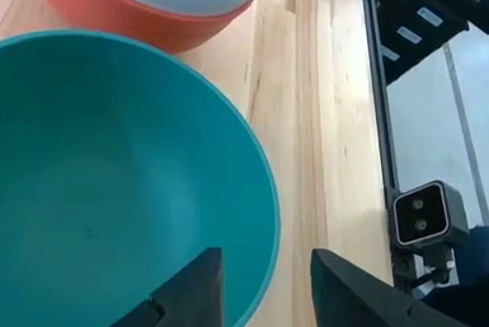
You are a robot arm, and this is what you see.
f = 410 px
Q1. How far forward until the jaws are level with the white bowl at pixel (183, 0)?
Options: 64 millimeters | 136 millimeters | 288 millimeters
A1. 136 millimeters

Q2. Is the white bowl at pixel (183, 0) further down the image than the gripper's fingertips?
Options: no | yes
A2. no

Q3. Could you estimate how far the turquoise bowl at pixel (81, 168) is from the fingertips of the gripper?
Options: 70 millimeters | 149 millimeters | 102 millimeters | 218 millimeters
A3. 149 millimeters

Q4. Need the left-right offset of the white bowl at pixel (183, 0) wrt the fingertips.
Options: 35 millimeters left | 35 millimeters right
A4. 35 millimeters left

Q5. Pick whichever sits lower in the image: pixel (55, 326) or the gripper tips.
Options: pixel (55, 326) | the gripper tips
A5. pixel (55, 326)

